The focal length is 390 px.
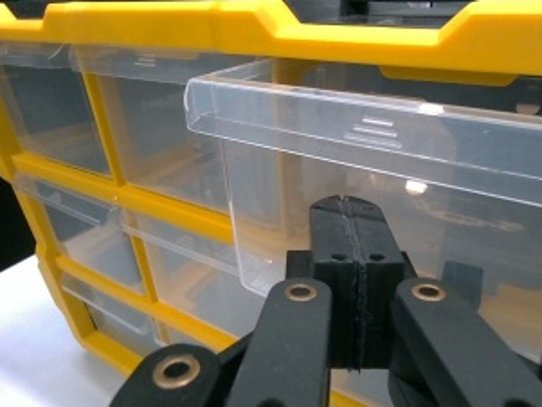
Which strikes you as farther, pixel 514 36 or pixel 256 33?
pixel 256 33

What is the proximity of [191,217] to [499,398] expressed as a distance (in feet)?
0.60

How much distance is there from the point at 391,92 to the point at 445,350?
0.317ft

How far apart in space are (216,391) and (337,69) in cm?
11.0

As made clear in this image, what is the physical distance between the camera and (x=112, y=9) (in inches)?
6.88

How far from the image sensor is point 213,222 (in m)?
0.21

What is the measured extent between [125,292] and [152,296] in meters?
0.03

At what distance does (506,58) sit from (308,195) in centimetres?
7.2

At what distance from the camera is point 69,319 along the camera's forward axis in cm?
39.0

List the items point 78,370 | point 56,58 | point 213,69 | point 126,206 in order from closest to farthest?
point 213,69
point 56,58
point 126,206
point 78,370

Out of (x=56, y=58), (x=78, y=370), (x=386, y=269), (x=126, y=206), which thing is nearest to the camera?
(x=386, y=269)

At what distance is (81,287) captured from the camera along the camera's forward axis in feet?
1.12

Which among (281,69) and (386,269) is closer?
(386,269)

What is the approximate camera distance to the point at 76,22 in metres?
0.19

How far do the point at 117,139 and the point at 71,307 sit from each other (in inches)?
8.80

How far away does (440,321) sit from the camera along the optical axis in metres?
0.06

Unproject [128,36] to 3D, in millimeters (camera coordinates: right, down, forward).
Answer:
(-61, -72, 176)

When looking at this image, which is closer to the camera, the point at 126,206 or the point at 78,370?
the point at 126,206

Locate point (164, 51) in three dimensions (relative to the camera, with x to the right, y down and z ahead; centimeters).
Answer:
(-4.4, -6.3, 16.8)

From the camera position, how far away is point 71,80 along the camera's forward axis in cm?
23.1

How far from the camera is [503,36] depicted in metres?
0.09

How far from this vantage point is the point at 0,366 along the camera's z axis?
16.13 inches

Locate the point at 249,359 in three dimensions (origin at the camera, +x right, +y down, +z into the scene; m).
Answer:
(-0.003, 0.023, 0.057)
